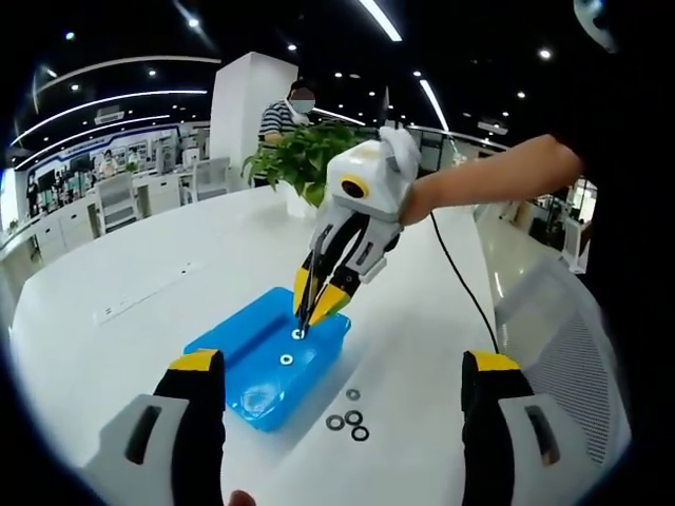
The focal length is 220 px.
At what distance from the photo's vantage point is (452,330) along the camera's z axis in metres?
0.319

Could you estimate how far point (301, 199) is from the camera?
71.9cm

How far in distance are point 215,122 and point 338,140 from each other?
3254mm

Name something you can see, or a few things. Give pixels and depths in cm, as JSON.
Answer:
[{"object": "plant", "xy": [301, 158], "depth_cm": 60.2}]

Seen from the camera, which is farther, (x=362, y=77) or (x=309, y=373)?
(x=362, y=77)

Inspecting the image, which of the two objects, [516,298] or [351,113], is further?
[351,113]

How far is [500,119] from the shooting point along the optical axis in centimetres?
342.2

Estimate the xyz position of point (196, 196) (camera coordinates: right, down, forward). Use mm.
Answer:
(-1561, -616, 1969)

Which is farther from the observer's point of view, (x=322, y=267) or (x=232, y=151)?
(x=232, y=151)

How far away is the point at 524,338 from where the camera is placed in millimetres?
278

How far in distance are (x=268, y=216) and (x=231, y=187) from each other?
2323 mm

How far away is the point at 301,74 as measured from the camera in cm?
326.1

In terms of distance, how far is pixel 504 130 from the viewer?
12.284 feet

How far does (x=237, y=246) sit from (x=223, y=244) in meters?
0.046

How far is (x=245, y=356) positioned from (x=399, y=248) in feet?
1.557

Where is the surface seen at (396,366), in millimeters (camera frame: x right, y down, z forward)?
(70, 146, 258)

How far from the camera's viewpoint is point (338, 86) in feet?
12.525

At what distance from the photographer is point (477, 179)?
23.2 centimetres
